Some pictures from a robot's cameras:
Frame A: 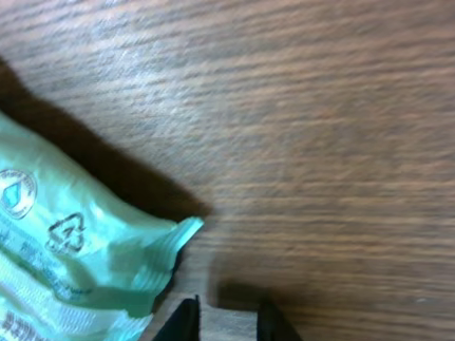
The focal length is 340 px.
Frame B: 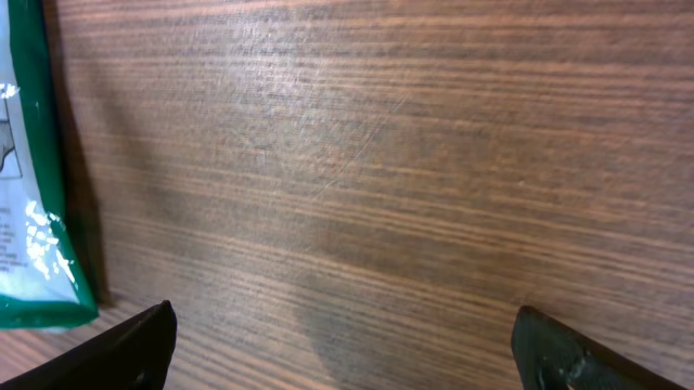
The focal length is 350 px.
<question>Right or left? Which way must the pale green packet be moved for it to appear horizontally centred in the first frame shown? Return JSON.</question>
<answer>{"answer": "right"}</answer>
